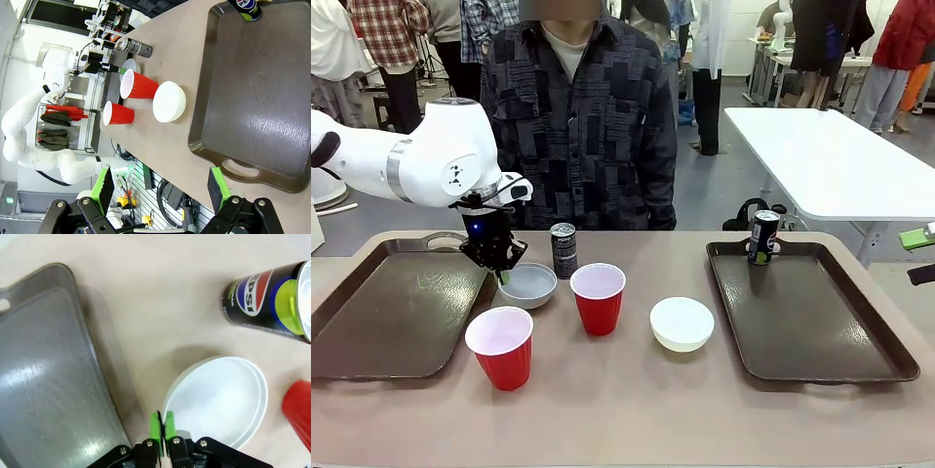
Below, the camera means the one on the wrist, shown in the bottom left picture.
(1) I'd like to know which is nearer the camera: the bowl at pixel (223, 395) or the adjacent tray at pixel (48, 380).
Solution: The bowl
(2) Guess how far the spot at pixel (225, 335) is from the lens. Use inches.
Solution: 7 inches
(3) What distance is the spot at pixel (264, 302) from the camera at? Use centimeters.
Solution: 9 centimeters
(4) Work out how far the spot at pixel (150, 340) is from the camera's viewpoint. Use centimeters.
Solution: 18 centimeters
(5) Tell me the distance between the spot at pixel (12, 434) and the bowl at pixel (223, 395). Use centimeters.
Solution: 32 centimeters
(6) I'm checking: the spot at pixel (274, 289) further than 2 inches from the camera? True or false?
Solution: True
